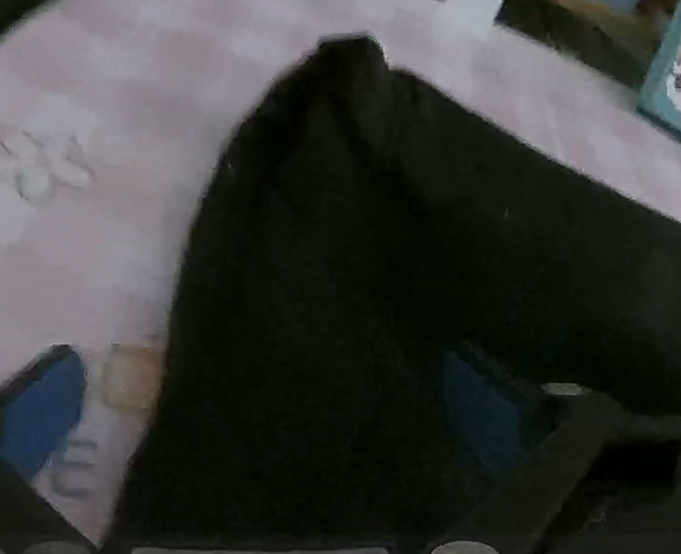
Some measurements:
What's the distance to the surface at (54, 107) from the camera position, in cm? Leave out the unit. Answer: 23.7
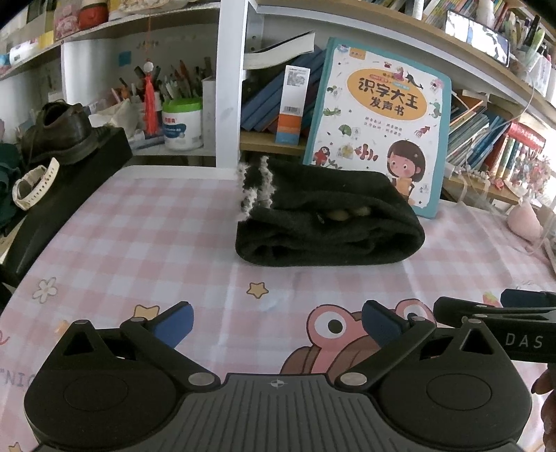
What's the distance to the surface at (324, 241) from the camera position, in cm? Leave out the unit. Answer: 24.7
